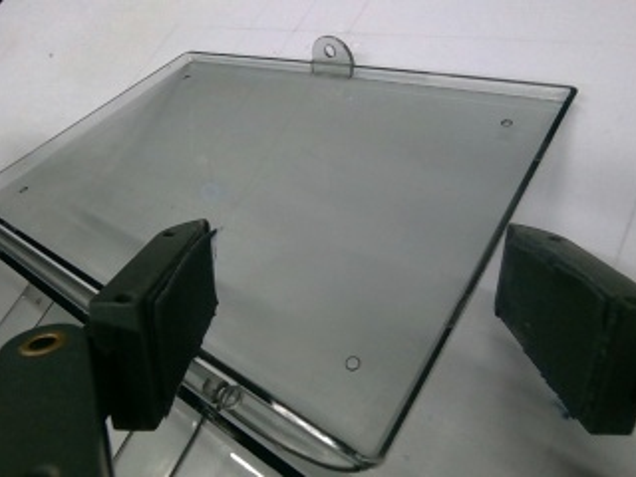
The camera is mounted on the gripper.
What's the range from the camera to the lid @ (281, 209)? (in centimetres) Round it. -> Estimated at 16 cm.
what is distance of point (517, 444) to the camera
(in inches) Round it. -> I'd say 4 in.
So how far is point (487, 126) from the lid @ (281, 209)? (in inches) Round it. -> That's roughly 3 in.
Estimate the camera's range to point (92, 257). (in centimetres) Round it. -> It's roughly 18 cm from the lens.
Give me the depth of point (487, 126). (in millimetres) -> About 139 mm from the camera.
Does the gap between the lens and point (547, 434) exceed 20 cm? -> No
